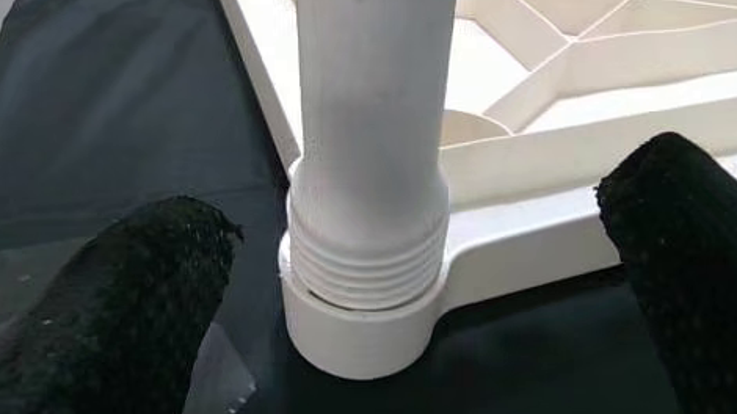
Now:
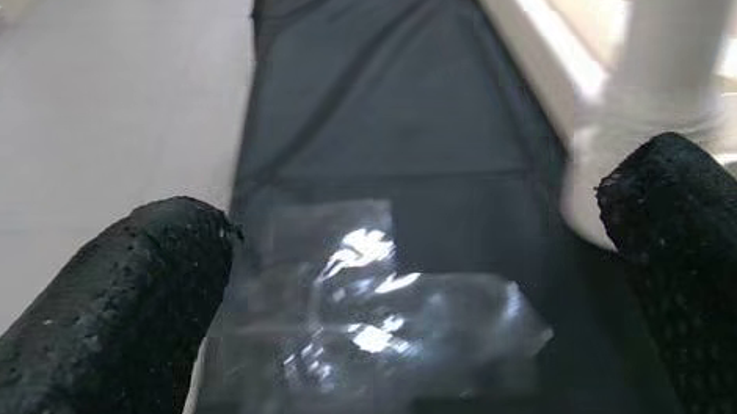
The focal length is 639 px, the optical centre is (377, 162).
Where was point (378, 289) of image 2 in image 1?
hidden
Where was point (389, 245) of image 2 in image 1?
hidden
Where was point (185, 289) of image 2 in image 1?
on the gripper
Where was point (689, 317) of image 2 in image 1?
on the gripper
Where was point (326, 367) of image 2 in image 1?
hidden
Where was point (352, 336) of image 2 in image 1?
hidden
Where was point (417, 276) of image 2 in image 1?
hidden
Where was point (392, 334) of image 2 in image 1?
hidden
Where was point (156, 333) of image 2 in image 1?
on the gripper
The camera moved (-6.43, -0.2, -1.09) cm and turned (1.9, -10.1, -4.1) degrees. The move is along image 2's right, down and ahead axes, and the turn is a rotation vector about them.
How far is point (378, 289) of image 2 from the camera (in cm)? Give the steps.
Same point in image 1: hidden, so can't triangulate
Depth ≈ 25.5 cm
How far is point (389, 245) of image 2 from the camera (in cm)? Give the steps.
Same point in image 1: hidden, so can't triangulate
Depth ≈ 27.5 cm
